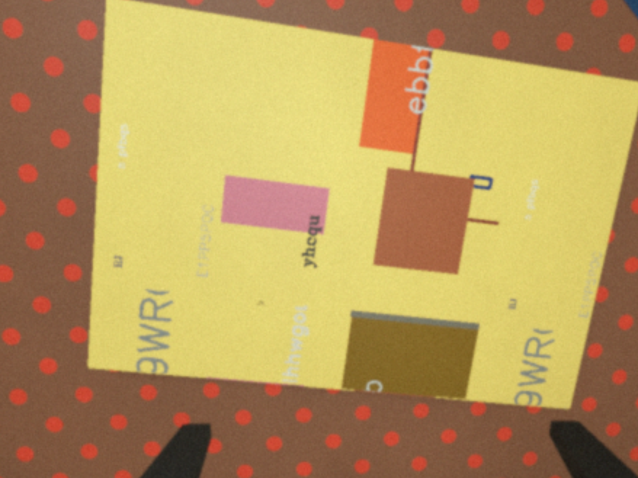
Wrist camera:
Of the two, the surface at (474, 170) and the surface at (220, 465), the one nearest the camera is the surface at (474, 170).
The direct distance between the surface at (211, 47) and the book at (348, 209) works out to 0.085 m.
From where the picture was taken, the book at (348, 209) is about 0.231 m away.
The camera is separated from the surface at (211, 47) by 0.217 m.
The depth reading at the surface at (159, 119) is 0.221 m.
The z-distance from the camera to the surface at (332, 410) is 0.270 m.
